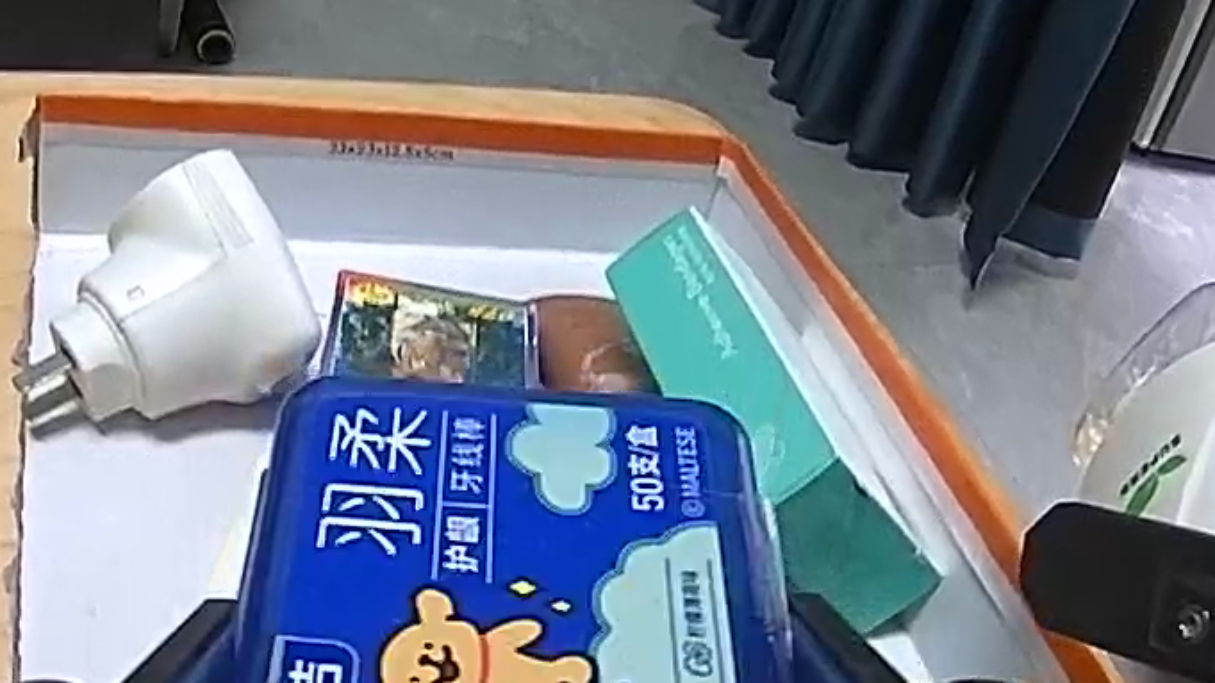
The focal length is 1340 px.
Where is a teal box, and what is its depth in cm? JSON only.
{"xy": [703, 341], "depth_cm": 32.5}
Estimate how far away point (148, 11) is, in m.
1.381
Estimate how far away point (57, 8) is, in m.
1.343
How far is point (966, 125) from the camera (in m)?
1.318
